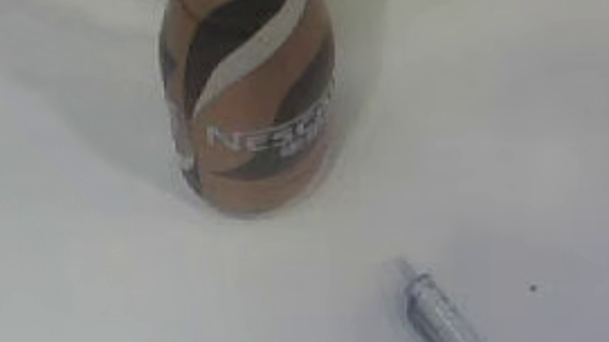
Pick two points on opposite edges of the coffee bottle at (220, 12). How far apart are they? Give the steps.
True span ≈ 4.9 cm
Opposite edges: (161, 14), (326, 11)
Span in the image = √((326 - 161)² + (14 - 11)²) = 165 px
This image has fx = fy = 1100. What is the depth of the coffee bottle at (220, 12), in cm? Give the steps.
Depth = focal length × true span / span in the image = 1100 × 4.9 / 165 = 32.7 cm
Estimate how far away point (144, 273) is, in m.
0.407
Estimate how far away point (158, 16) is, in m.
0.447
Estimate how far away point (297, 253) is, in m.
0.410
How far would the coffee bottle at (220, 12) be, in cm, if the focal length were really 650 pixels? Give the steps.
Depth = focal length × true span / span in the image = 650 × 4.9 / 165 = 19.3 cm
